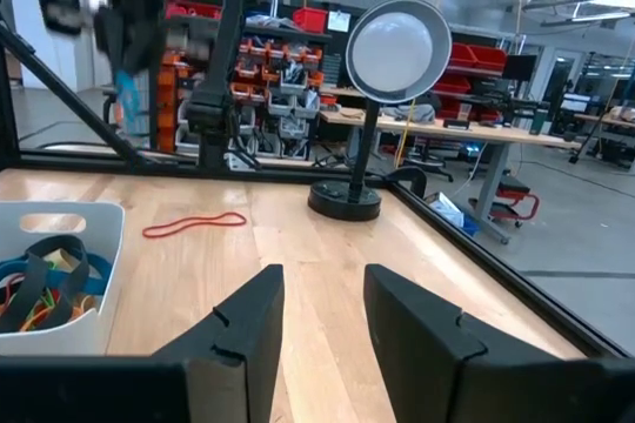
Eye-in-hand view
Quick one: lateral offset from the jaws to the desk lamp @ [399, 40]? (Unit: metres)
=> right 0.124 metres
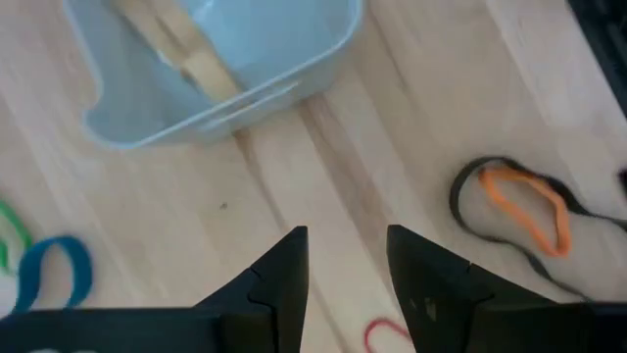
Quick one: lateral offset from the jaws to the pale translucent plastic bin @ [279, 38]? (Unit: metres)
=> left 0.034 metres
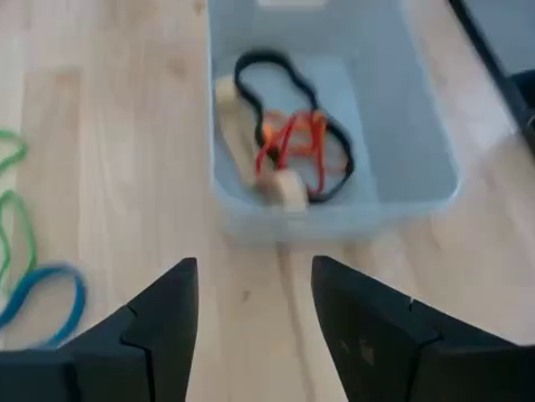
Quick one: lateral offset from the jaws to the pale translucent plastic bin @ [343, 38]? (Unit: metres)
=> right 0.096 metres
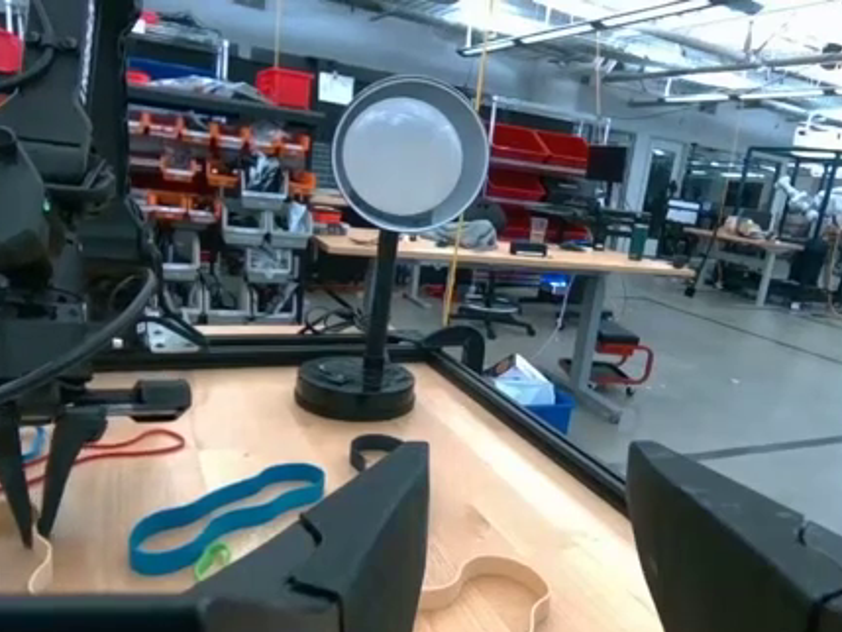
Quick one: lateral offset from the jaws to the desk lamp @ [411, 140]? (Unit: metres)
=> left 0.053 metres
